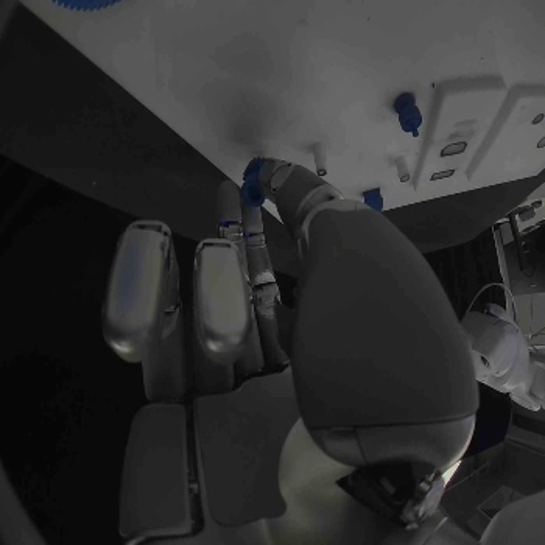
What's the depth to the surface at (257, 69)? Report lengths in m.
about 0.083 meters
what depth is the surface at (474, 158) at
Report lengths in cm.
about 12.7 centimeters
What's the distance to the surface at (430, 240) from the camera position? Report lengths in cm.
about 41.0 centimeters
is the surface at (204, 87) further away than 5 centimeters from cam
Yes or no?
yes
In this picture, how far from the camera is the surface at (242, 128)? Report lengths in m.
about 0.120 meters
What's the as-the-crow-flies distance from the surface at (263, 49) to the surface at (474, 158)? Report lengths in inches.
about 8.1 inches
